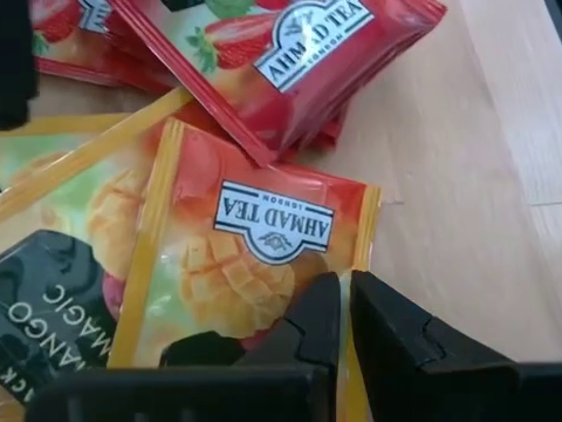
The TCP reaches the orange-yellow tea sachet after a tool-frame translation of 2.3 cm left, 1.6 cm up and 1.3 cm back.
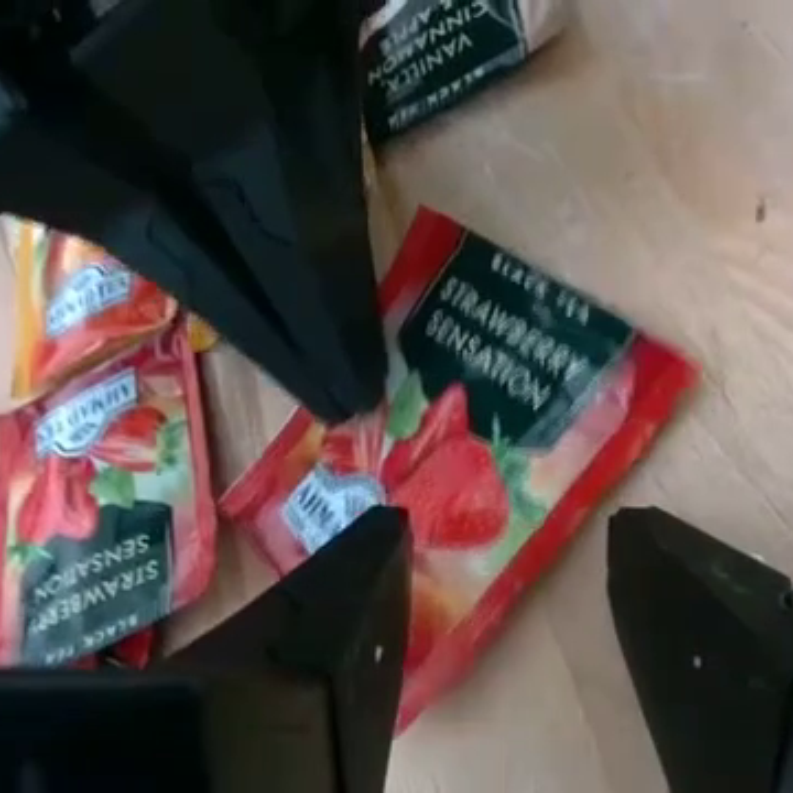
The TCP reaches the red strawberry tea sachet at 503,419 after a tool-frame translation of 0.1 cm left, 1.4 cm up and 0.9 cm forward.
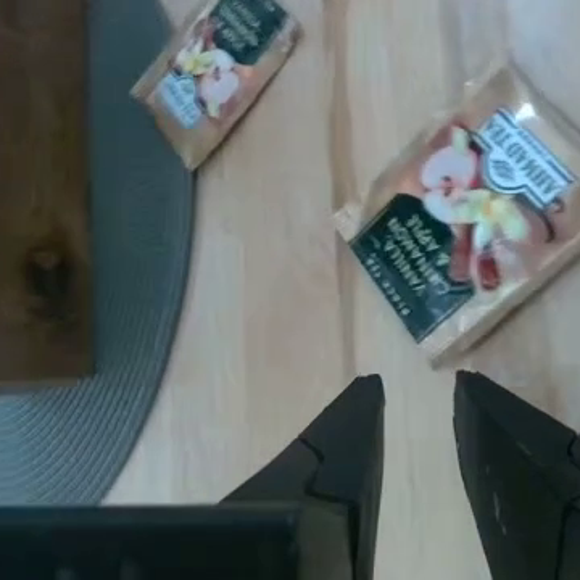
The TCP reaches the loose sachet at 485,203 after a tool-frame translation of 2.5 cm right, 2.9 cm up and 5.5 cm forward.
